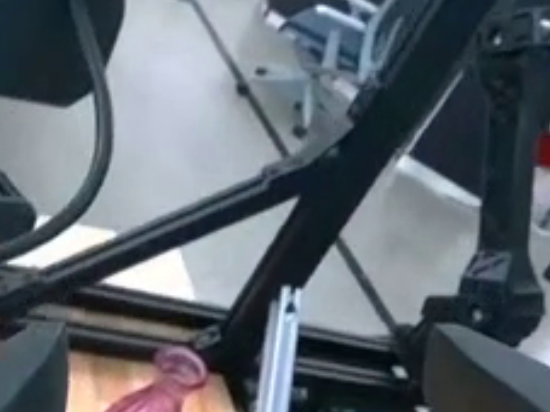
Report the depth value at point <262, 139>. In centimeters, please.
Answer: Estimated at 385.8cm.
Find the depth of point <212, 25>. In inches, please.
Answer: The depth is 195.3in.
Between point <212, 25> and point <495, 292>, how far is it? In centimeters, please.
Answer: Estimated: 440.1cm.
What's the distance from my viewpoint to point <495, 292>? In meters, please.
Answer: Roughly 0.777m from the viewpoint.
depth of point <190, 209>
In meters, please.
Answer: Its depth is about 0.602m.
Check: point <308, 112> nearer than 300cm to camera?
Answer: No
